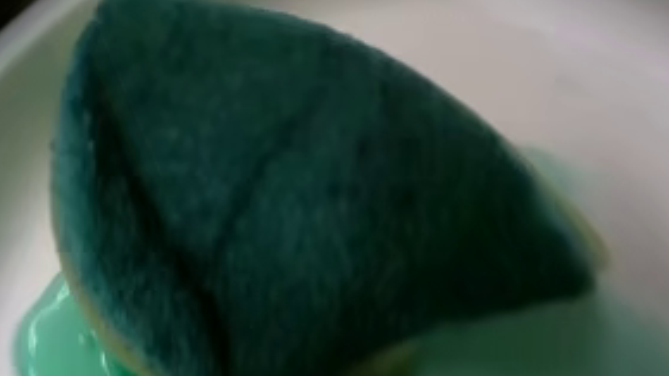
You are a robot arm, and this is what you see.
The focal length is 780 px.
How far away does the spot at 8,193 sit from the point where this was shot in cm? 10.4
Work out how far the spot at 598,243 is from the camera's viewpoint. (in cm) 12.8
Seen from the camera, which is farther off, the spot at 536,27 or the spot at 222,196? spot at 536,27
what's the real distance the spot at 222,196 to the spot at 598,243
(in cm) 6.5
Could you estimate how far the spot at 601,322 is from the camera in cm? 12.7
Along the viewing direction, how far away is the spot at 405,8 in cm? 11.9
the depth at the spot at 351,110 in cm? 10.2
